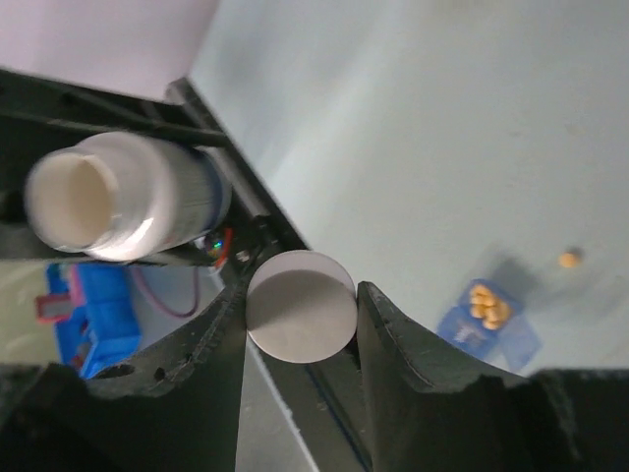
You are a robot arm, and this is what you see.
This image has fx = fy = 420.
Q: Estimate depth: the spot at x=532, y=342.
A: I'd estimate 0.313 meters.
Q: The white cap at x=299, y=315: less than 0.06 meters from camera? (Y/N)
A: N.
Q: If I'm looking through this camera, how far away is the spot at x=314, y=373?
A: It's roughly 0.463 meters from the lens.
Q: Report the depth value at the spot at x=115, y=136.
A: Its depth is about 0.162 meters.
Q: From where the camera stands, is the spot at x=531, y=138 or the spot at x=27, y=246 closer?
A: That would be the spot at x=27, y=246.
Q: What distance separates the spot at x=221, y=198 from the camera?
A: About 0.210 meters from the camera.
